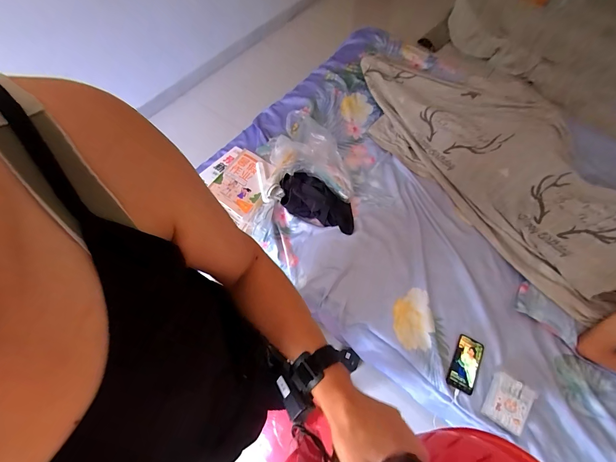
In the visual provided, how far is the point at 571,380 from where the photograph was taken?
93.5cm

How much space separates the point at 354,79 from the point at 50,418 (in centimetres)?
163.6

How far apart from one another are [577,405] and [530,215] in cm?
62.5

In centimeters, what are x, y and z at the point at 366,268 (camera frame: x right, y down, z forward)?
(23.3, 15.0, 116.8)

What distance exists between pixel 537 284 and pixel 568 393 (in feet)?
1.124

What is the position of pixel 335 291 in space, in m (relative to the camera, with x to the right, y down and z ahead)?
(0.103, 0.228, 1.111)

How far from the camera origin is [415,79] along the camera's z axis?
140.3cm

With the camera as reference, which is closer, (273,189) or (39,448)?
(39,448)

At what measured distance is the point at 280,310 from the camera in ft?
1.232

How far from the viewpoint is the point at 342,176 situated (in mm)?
1286

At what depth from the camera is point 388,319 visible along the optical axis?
1040 mm

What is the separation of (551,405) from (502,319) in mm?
261

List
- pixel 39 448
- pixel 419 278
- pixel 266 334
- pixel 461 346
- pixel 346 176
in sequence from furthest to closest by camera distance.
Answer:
pixel 346 176 > pixel 419 278 > pixel 461 346 > pixel 266 334 > pixel 39 448

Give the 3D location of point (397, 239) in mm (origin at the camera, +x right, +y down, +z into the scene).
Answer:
(368, 35, 1220)

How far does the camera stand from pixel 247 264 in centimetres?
36.0

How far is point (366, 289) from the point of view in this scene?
1120 millimetres

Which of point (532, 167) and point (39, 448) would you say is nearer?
point (39, 448)

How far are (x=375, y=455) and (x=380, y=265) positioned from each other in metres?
0.895

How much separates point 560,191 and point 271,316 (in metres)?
1.254

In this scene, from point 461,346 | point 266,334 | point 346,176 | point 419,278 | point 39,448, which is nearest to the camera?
point 39,448

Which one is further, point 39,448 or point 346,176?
point 346,176

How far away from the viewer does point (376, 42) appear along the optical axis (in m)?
1.595

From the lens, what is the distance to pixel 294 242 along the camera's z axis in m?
1.166
